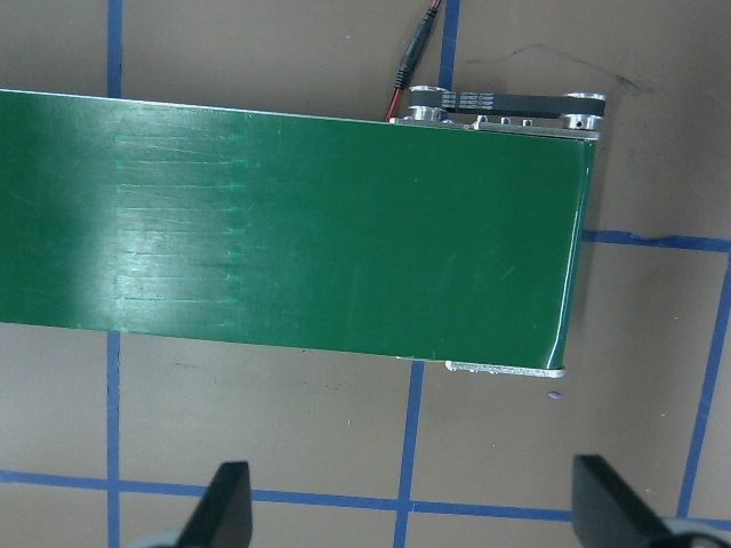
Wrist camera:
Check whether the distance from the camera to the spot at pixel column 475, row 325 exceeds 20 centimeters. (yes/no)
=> Yes.
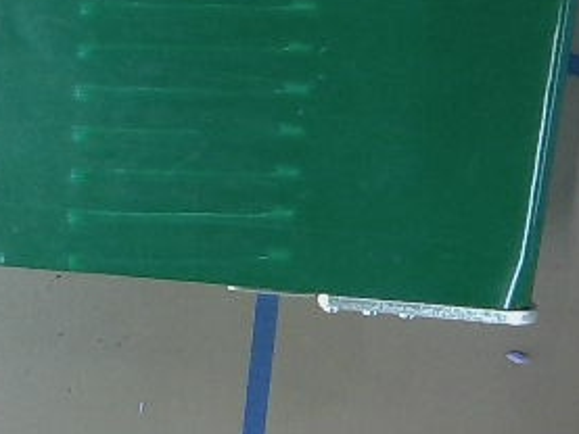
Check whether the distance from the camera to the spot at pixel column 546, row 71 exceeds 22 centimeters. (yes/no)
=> Yes.
